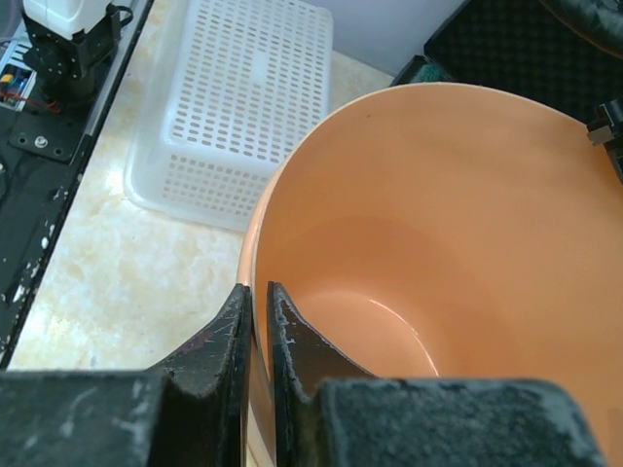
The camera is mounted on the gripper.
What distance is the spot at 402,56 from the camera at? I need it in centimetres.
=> 76.7
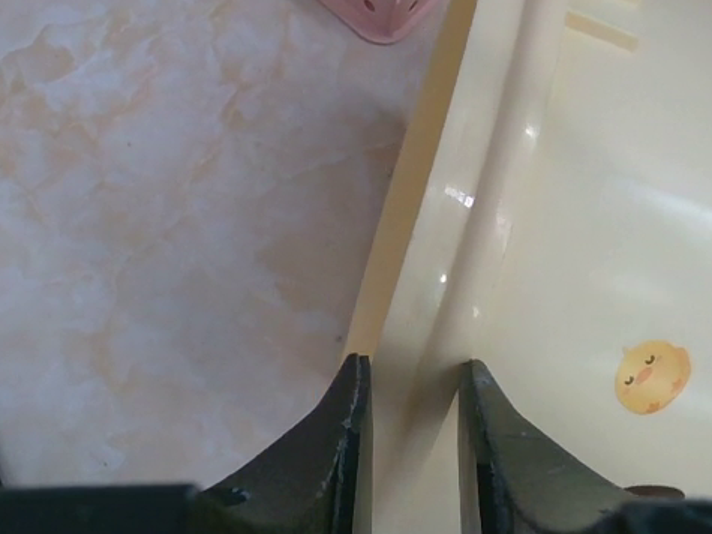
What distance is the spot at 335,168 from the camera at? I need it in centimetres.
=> 37.9
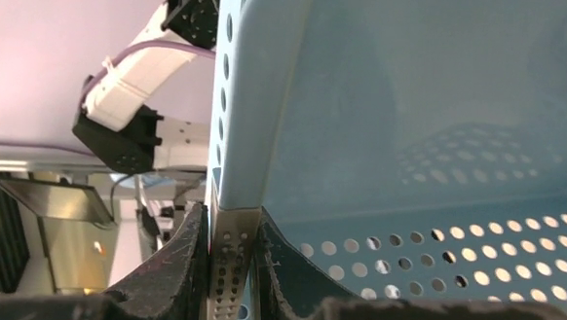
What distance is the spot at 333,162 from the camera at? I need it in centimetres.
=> 21.4
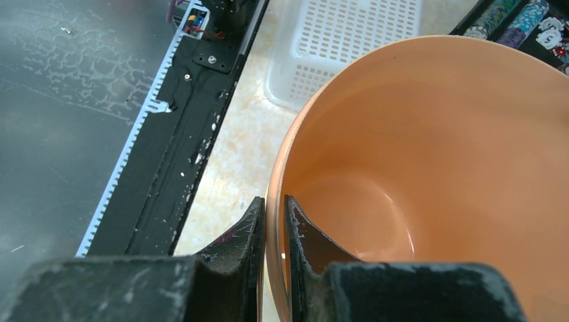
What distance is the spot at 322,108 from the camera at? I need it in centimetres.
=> 20.2
